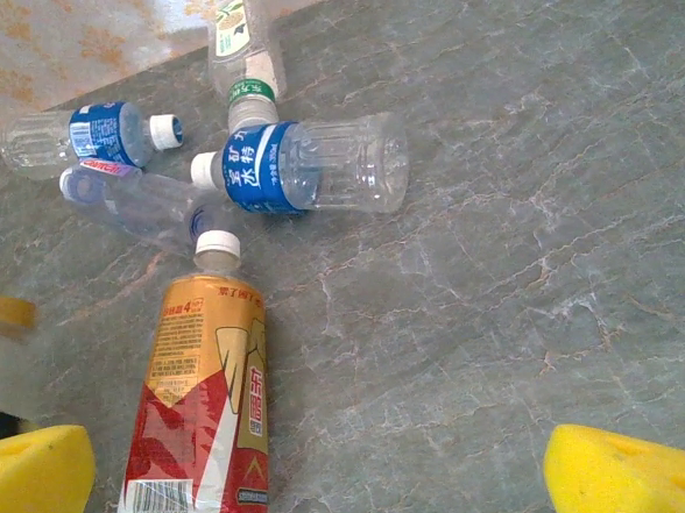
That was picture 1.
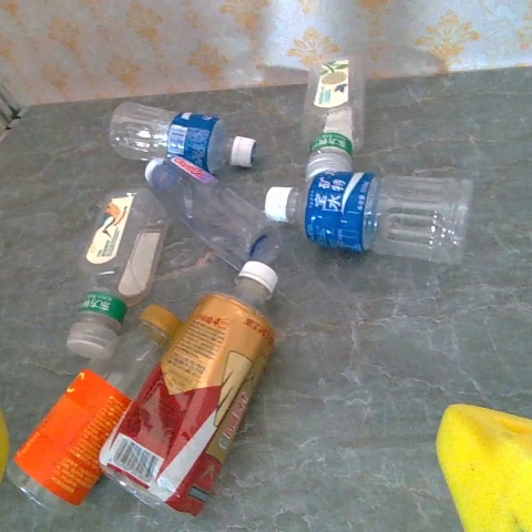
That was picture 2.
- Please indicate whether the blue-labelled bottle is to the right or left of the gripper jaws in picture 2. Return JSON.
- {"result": "left"}
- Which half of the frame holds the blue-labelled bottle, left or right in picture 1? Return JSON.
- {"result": "left"}
